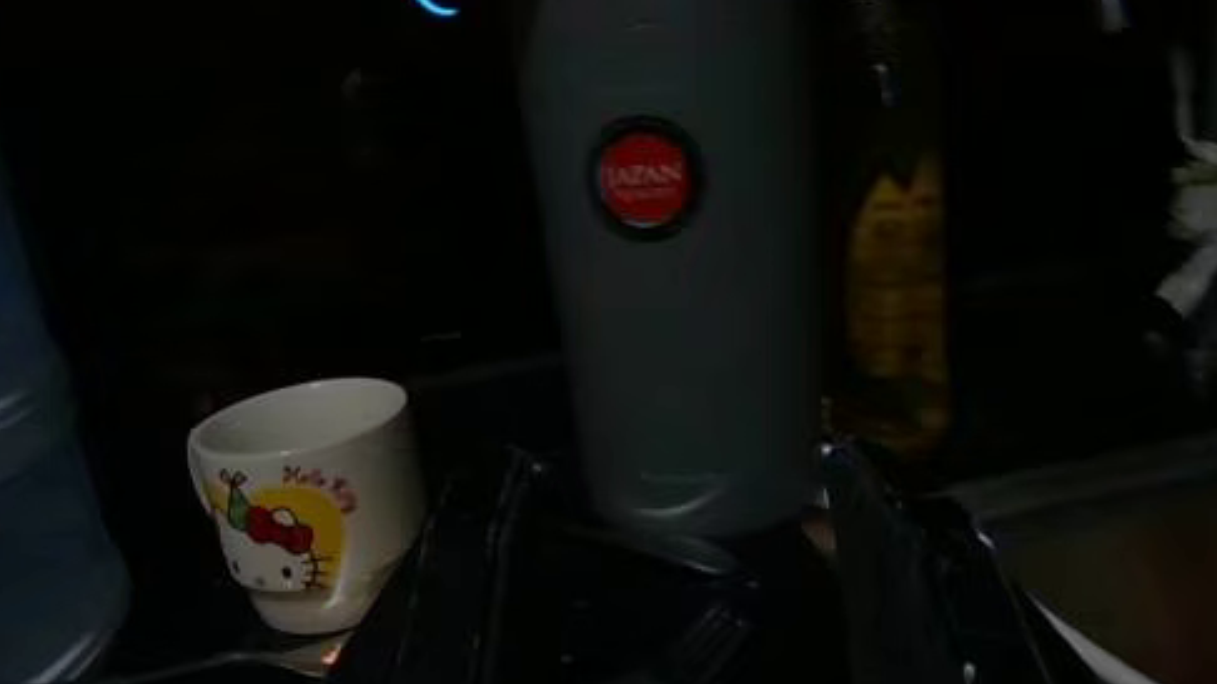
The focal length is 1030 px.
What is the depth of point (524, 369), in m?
0.530
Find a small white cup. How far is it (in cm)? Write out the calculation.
Position in the image: (309, 479)
Endpoints: (218, 530), (421, 485)
Apparent size = √((421 − 218)² + (530 − 485)²) = 208 px
True size ≈ 7.8 cm
Distance = focal length × true size / apparent size = 1030 × 7.8 / 208 = 38.6 cm
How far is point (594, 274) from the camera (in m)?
0.408
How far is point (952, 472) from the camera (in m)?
0.494
